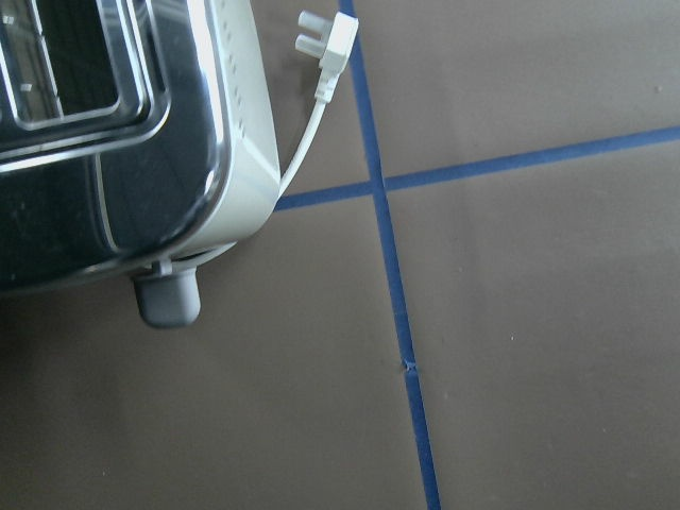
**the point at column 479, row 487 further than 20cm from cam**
yep

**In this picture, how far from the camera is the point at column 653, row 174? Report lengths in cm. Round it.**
35cm

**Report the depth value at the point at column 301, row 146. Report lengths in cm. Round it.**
34cm

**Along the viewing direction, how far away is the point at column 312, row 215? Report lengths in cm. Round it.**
35cm

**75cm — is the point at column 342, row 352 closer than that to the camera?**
yep

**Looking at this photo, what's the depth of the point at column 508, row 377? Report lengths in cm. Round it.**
36cm

